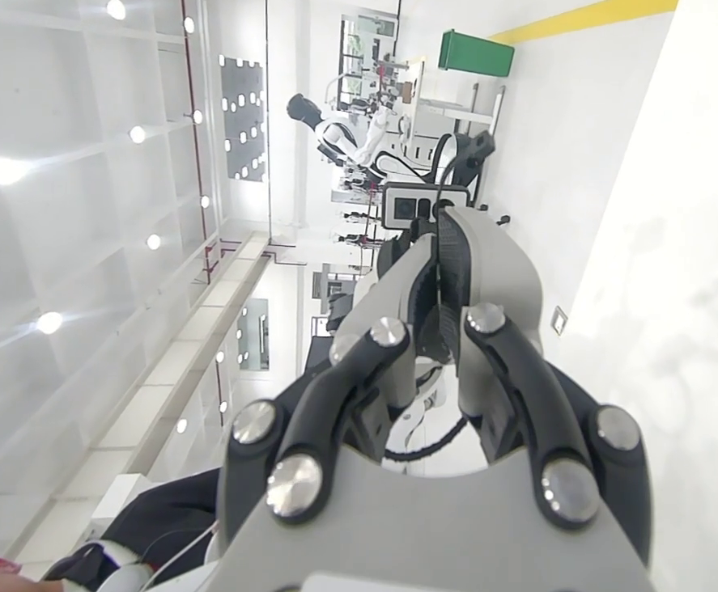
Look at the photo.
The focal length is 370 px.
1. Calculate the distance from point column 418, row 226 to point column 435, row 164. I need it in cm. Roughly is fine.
roughly 266 cm
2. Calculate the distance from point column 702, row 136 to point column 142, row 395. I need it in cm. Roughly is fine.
roughly 712 cm
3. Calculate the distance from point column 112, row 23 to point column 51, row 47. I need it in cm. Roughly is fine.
roughly 96 cm
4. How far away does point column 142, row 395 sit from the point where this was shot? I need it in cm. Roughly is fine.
I'd say 639 cm.
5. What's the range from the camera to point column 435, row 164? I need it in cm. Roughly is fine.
Roughly 267 cm.
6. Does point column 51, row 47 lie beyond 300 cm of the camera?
yes
